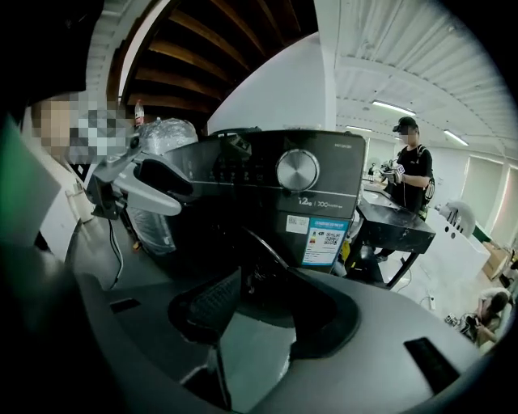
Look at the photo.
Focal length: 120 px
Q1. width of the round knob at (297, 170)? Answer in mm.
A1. 64

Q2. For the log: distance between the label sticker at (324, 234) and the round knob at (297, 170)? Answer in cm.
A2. 12.8

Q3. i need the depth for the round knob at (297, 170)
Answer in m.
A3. 0.172

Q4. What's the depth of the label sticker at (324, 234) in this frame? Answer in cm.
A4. 20.8

